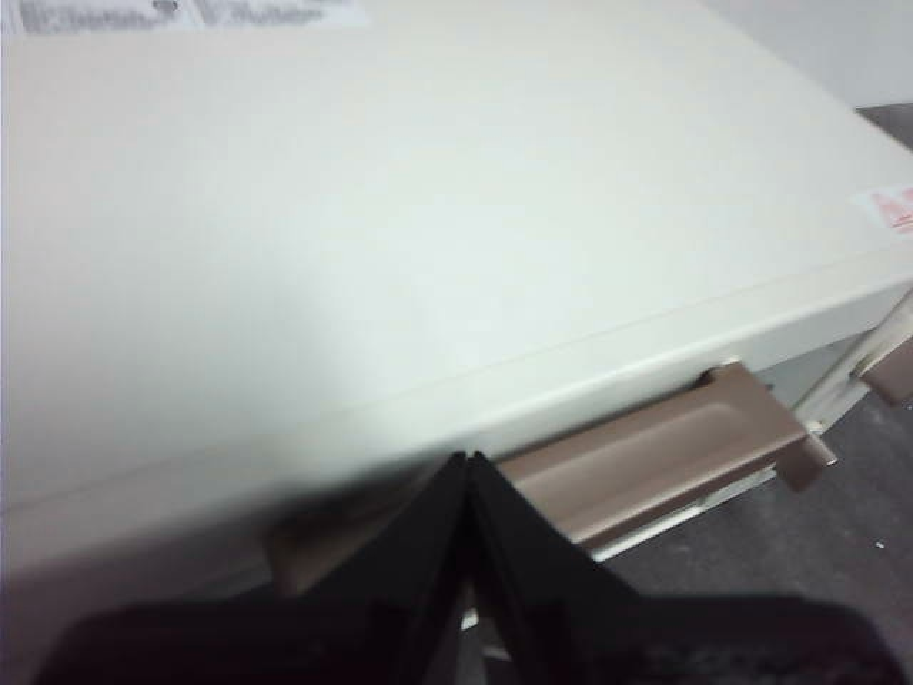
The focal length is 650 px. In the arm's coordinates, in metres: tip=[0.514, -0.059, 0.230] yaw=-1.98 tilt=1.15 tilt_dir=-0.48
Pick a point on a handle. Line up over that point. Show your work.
Handle: pixel (642, 455)
Going straight down, the gripper lands at: (471, 502)
Gap right in the picture ~ 0.042 m
Gap up in the picture ~ 0.023 m
Picture right, in the arm's axes = (cos(yaw), sin(yaw)) = (cos(-1.98), sin(-1.98)) = (-0.398, -0.917)
Picture up, in the arm's axes = (-sin(yaw), cos(yaw)) = (0.917, -0.398)
Move = gap right * picture right + gap up * picture up = 0.042 * (-0.398, -0.917) + 0.023 * (0.917, -0.398) = (0.004, -0.048) m
New position = tip + move = (0.514, -0.059) + (0.004, -0.048) = (0.518, -0.107) m
Distance to move = sqrt(0.004**2 + (-0.048)**2) = 0.048 m
Lined up to begin with (within 0.02 m)? 0.048 >= 0.02, so no
